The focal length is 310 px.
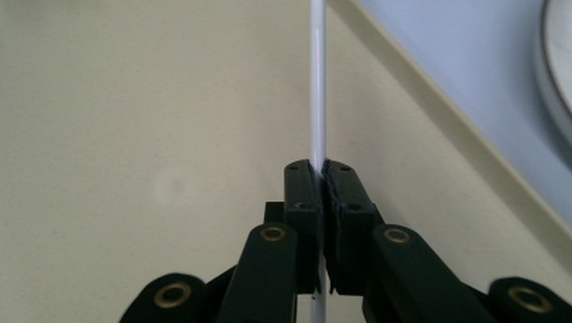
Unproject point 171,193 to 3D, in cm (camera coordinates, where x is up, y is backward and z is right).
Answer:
(-1.6, -15.3, -5.7)

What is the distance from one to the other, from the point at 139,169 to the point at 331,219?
11.6 centimetres

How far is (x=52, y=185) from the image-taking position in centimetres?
15.8

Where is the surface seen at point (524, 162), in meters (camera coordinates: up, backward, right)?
(-0.001, -0.150, 0.118)

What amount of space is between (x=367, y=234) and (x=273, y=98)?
10.9 centimetres

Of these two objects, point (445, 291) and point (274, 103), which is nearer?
point (445, 291)

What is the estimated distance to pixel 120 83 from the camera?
0.571 ft

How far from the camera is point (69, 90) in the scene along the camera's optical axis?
17.4 centimetres

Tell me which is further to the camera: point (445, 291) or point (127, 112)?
point (127, 112)

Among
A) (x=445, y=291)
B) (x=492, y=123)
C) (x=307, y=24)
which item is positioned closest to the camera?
(x=445, y=291)

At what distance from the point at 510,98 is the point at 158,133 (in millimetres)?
187

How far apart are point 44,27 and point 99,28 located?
3.6cm

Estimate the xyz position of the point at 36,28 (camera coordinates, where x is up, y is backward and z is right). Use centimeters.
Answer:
(8.3, -19.0, -15.6)

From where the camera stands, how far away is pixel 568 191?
0.145m

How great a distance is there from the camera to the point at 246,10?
185 mm

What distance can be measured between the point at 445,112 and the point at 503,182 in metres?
0.041

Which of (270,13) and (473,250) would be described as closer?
(473,250)

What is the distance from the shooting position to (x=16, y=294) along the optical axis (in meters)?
0.142

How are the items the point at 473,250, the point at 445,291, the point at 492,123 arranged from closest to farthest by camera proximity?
1. the point at 445,291
2. the point at 473,250
3. the point at 492,123

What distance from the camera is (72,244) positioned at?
0.148 m

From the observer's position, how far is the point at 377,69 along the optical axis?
167 mm

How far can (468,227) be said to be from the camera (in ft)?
0.458

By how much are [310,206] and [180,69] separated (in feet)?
0.443
